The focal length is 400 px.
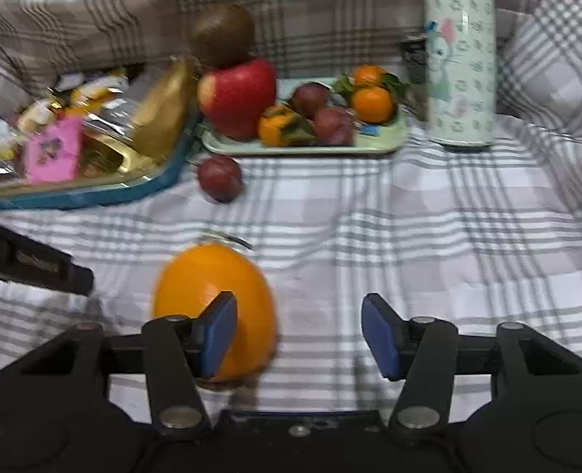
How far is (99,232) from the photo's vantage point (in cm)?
31.2

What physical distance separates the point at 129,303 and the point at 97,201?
0.117 m

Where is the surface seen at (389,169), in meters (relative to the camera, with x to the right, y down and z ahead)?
(0.079, -0.053, 0.316)

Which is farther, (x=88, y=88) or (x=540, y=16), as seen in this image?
(x=88, y=88)

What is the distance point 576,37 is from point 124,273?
409mm

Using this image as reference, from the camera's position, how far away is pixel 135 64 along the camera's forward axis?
45.0 cm

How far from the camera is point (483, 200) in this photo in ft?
0.943

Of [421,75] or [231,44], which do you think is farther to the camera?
[421,75]

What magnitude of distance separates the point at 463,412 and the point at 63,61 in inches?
22.44

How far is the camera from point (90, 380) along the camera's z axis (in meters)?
0.066

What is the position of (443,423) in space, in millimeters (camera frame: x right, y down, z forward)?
(24, 30, 56)

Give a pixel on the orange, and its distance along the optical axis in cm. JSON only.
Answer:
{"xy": [205, 280], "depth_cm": 18.1}

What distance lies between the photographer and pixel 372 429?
57mm

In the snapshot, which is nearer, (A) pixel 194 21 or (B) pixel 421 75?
(A) pixel 194 21

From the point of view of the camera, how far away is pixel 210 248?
0.654 feet

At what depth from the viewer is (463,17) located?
0.276 metres

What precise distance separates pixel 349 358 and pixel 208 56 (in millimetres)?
270

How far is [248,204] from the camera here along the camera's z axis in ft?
1.043
